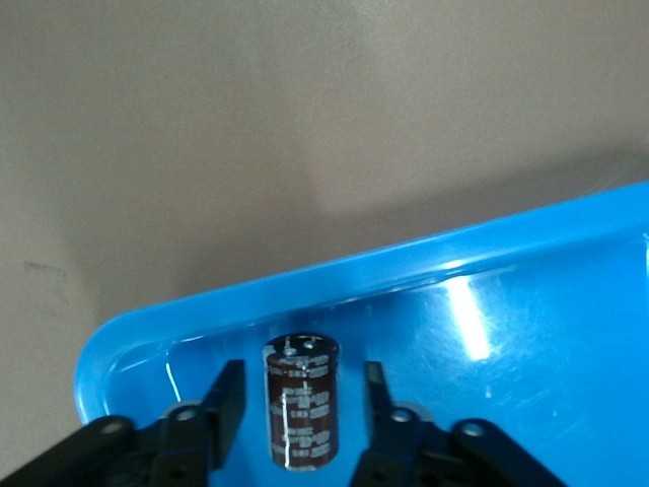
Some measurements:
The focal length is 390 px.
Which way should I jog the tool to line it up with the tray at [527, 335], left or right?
right
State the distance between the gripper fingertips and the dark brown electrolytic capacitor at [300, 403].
2.9 cm
